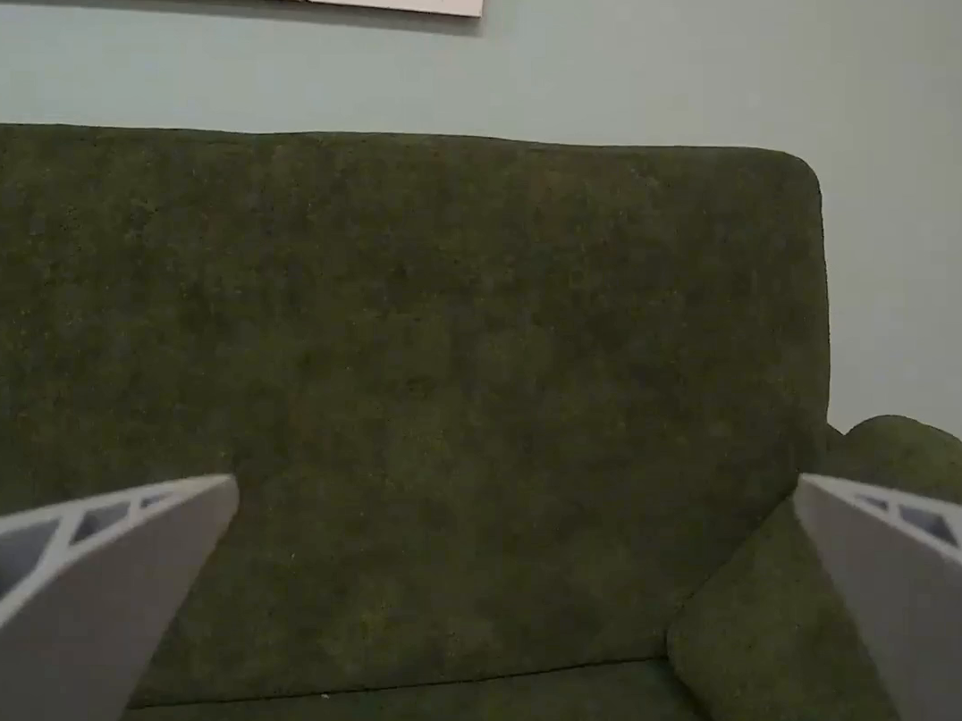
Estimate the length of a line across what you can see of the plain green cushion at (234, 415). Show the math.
Physical span ≈ 43.6 cm
Opposite edges: (226, 695), (242, 136)
Span in pixels = √((242 - 226)² + (695 - 136)²) = 559 px
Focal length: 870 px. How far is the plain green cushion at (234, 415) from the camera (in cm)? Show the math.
Distance = focal length × physical span / span in pixels = 870 × 43.6 / 559 = 67.9 cm
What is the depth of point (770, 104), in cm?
115.4
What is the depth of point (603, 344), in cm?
71.2
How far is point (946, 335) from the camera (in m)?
1.359
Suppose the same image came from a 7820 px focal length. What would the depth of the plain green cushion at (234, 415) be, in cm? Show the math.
Distance = focal length × physical span / span in pixels = 7820 × 43.6 / 559 = 609.9 cm
